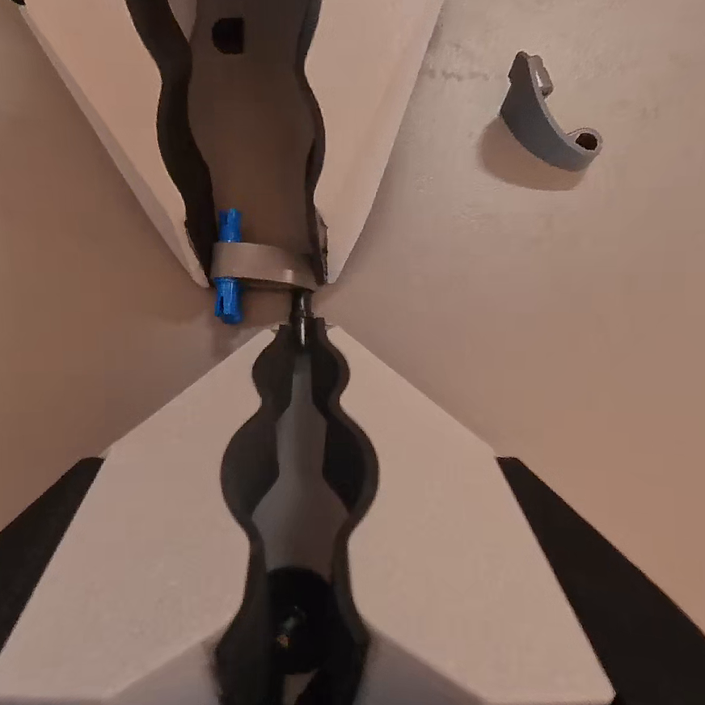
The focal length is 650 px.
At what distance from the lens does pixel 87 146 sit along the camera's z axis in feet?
0.533

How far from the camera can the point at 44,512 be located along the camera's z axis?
0.080 metres

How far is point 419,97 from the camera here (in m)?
0.166

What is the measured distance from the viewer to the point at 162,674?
0.202ft

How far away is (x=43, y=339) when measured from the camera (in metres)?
0.155

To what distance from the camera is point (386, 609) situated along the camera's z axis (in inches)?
2.81

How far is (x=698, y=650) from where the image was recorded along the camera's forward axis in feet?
0.230

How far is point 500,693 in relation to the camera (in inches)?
2.49
